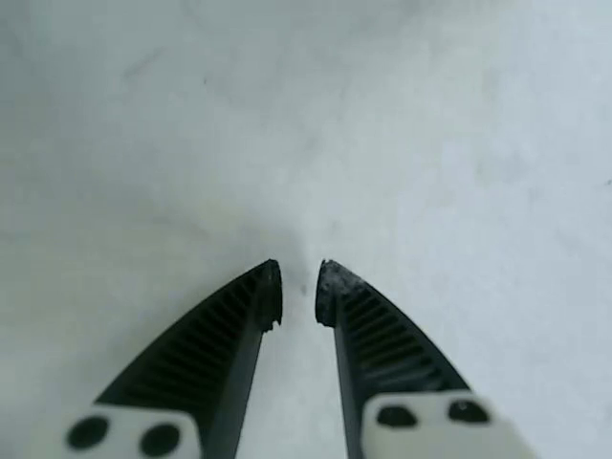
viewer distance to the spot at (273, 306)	122 mm
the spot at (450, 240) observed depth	149 mm
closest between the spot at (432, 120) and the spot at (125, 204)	The spot at (125, 204)
